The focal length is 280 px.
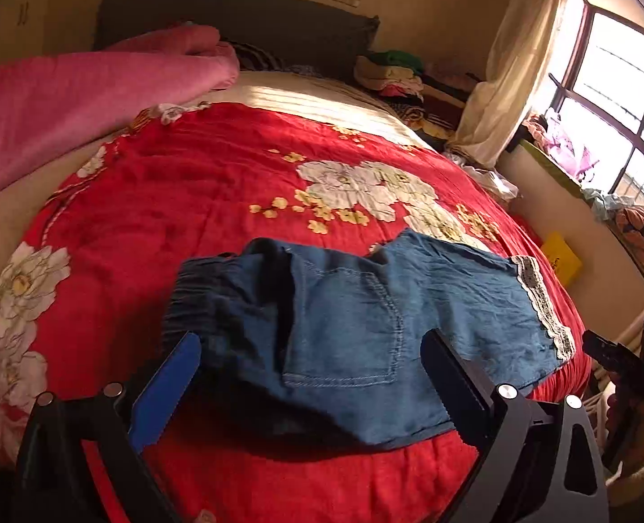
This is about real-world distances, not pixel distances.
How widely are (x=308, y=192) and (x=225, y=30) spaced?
185.1cm

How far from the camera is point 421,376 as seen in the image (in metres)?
0.196

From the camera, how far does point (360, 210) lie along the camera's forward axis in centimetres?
37.0

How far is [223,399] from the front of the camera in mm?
142

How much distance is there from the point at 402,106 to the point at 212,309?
1779 millimetres

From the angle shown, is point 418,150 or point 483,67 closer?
point 418,150

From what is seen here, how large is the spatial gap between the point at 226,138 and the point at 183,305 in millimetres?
374

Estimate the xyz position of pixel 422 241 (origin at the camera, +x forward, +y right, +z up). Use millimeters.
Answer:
(323, 122, 24)

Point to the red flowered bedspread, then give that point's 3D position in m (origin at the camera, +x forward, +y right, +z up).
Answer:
[202,187], at (0.304, -0.144, 0.089)

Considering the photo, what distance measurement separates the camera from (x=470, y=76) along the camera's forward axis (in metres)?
1.628

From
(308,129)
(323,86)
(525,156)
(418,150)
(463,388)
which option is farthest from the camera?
(525,156)

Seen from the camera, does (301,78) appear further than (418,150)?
Yes

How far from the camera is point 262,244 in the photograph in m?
0.193

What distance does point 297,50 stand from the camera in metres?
1.541

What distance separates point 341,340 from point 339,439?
0.067 metres

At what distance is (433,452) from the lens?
0.173 meters

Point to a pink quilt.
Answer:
[63,106]

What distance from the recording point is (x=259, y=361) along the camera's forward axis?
14.3cm

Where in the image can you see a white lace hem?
(543, 313)

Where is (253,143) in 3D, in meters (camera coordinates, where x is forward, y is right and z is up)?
(0.436, -0.117, 0.203)
